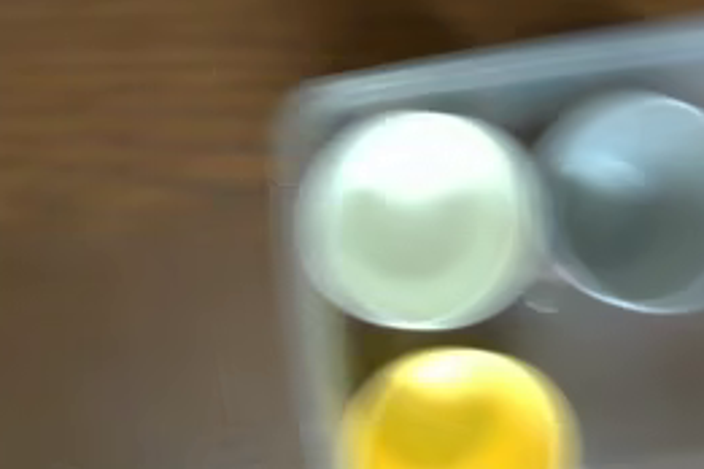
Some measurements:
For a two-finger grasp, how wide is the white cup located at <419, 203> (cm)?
8.8 cm
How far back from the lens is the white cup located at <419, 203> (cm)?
32.4 cm
